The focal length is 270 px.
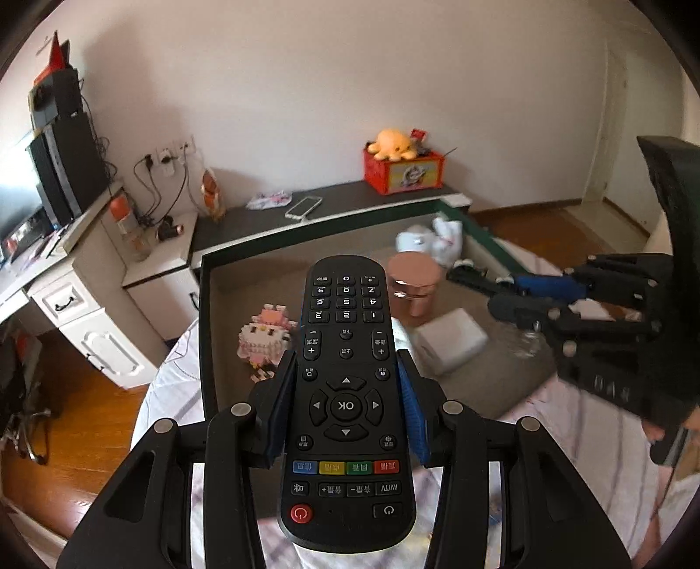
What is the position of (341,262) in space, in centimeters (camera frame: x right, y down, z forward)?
(-0.1, -1.5, 15.7)

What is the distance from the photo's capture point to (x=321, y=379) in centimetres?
10.0

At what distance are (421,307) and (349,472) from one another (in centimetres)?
16.9

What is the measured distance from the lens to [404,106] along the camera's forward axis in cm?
103.4

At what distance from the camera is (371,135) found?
109.3 centimetres

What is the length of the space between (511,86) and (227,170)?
66.04 inches

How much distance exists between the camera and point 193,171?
0.920 metres

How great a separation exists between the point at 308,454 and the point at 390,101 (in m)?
1.313

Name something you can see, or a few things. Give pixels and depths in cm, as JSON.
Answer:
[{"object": "green-rimmed box", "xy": [205, 307], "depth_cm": 20.4}, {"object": "black remote control", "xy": [345, 407], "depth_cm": 8.9}]

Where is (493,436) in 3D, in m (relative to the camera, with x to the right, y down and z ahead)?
(0.045, 0.044, 0.063)

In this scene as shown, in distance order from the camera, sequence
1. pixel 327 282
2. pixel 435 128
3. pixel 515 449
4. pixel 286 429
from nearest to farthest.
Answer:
pixel 515 449 → pixel 286 429 → pixel 327 282 → pixel 435 128

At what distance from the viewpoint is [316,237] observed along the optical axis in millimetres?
275

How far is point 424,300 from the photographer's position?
21.8 cm

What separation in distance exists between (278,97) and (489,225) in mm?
1572

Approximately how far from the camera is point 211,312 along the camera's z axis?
21.3cm

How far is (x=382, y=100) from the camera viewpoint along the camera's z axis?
989 millimetres

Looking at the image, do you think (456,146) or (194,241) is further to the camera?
(456,146)
